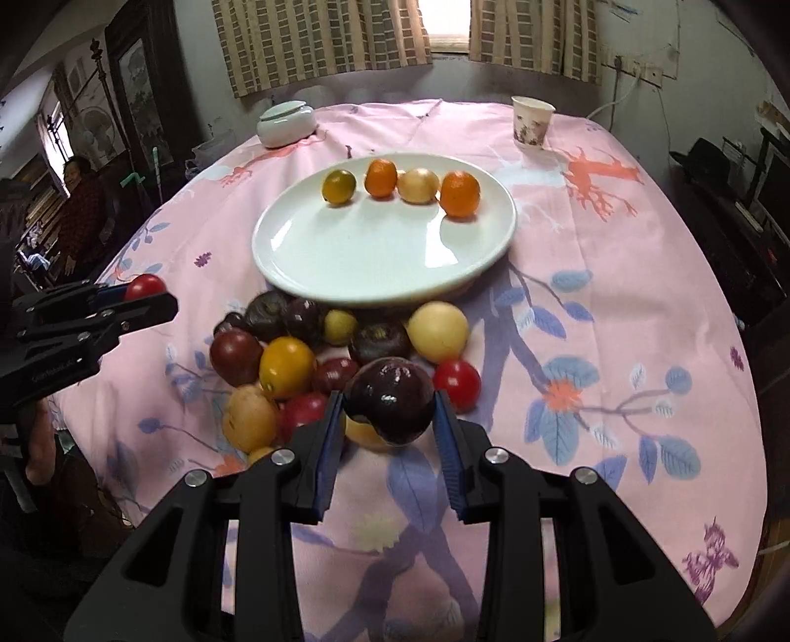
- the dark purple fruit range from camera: 101 mm.
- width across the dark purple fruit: 33 mm.
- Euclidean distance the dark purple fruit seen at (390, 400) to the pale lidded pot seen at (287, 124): 642 mm.
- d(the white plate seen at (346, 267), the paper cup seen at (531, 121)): 387 mm.
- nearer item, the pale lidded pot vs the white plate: The white plate.
